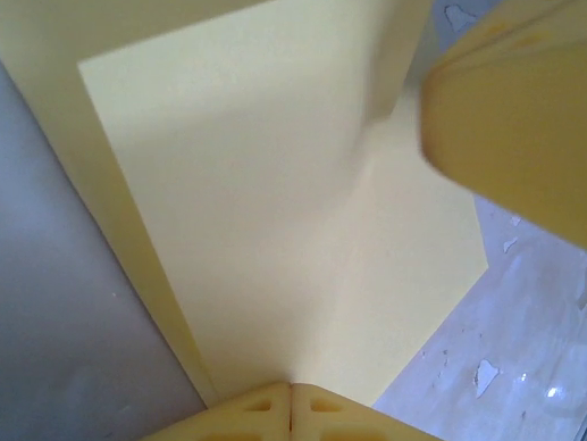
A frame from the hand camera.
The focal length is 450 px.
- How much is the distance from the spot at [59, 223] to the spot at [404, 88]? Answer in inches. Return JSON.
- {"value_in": 3.4}
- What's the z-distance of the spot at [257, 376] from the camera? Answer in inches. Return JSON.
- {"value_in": 3.4}
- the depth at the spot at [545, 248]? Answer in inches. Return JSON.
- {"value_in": 7.0}
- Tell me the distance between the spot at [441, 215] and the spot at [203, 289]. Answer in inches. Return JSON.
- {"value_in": 2.9}
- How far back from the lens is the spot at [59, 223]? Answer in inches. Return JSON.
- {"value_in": 2.5}
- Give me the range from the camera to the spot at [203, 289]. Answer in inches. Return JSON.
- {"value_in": 3.1}
